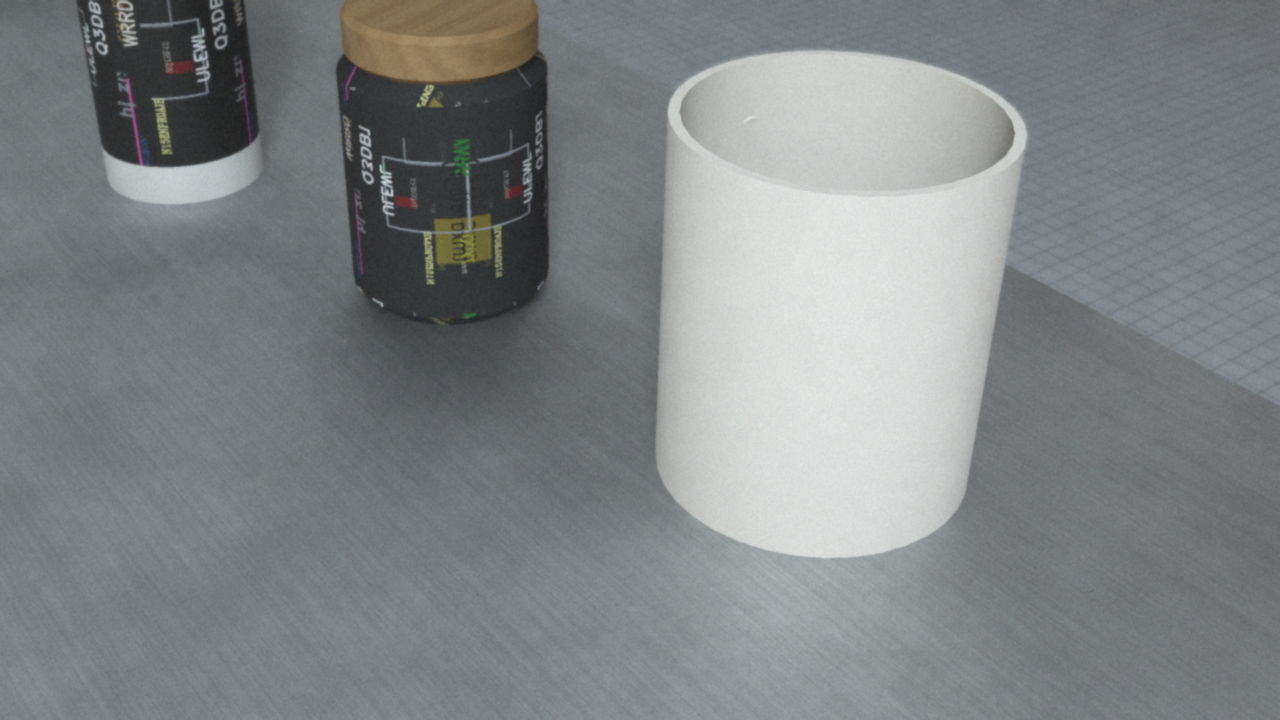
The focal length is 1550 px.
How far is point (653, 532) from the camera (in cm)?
41.8
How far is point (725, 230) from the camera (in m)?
0.373
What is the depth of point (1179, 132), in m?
2.219
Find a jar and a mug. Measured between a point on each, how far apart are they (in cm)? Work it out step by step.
Jar: at (445, 155), depth ≈ 46.7 cm
Mug: at (829, 295), depth ≈ 36.8 cm
Offset across the image ≈ 11.4 cm
Depth offset = 46.7 - 36.8 = 9.9 cm
Total distance = √(offset across the image² + depth offset²) = √(11.4² + 9.9²) = 15.1 cm
